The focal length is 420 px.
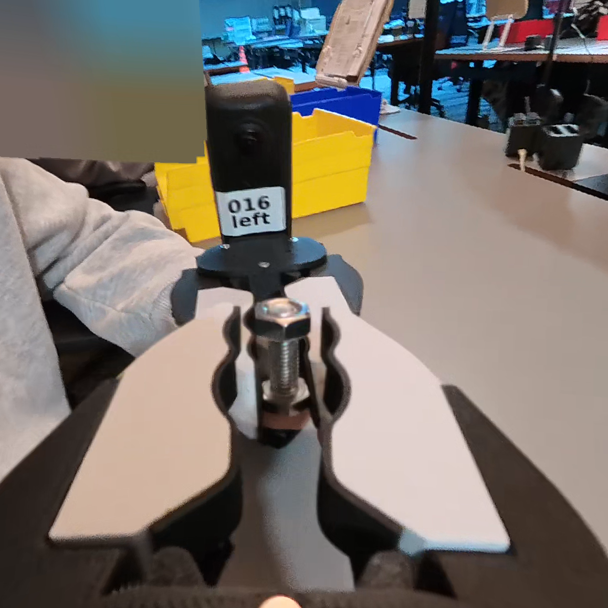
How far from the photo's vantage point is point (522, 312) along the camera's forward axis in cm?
38.1

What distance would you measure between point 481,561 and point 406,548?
1.0 centimetres

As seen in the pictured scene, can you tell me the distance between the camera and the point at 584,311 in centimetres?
37.4

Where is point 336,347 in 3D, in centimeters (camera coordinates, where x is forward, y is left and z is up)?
(10.7, -0.8, -1.1)

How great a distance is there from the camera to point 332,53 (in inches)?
53.30

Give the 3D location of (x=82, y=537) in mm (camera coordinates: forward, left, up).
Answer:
(59, 33, -35)

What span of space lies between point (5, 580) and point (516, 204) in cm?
64.7

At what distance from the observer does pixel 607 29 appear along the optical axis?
2254 millimetres

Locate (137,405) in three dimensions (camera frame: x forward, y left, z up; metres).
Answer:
(0.084, 0.035, -0.021)

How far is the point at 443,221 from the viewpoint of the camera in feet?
1.842

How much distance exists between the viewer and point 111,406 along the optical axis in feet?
0.275

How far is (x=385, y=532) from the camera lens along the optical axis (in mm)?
65

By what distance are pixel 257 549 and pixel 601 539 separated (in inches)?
6.87

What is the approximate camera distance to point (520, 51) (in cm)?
228.3

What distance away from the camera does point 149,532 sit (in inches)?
2.39
